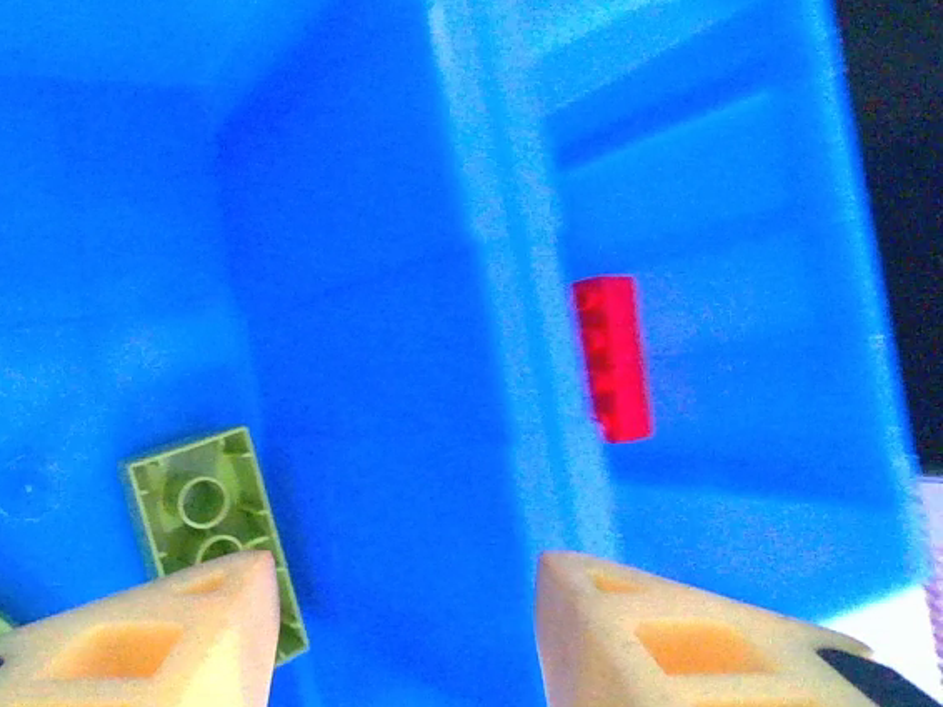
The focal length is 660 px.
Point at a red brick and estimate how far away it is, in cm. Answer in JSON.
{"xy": [610, 359], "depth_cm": 25.0}
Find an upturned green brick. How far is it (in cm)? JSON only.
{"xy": [202, 512], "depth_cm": 17.6}
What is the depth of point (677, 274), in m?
0.24
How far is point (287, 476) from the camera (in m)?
0.19
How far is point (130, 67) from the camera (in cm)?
17.9
